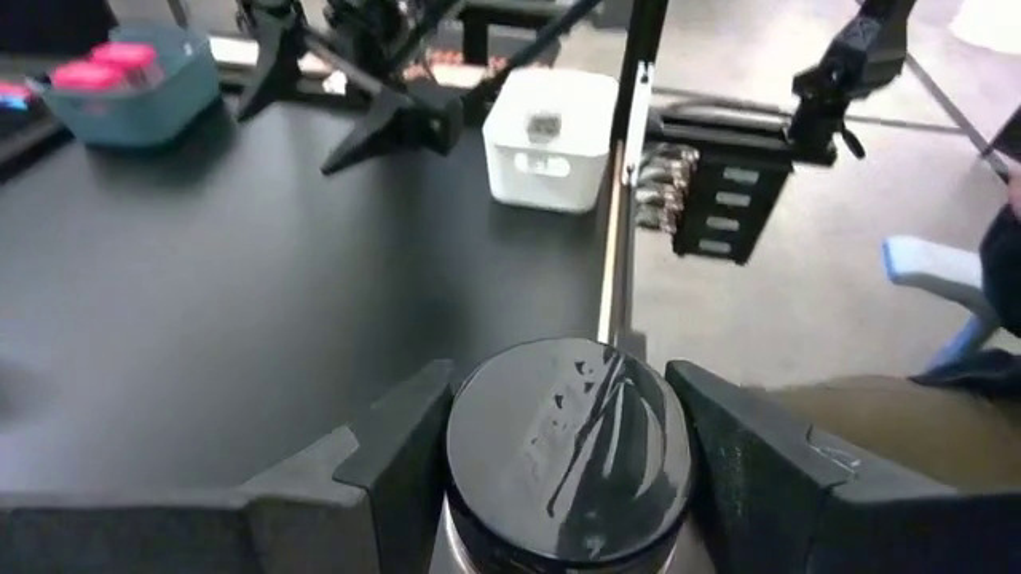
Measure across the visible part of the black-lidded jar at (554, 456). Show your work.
Physical span: about 3.9 cm
Edge pixels: (447, 456), (691, 456)
Span in the image = 691 - 447 = 244 px
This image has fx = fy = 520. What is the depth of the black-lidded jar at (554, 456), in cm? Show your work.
Distance from the camera = focal length * physical span / span in the image = 520 * 3.9 / 244 = 8.3 cm
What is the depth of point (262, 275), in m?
0.497
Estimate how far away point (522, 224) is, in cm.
57.0
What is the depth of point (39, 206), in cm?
56.1
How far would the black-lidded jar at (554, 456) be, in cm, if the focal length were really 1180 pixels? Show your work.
Distance from the camera = focal length * physical span / span in the image = 1180 * 3.9 / 244 = 18.9 cm
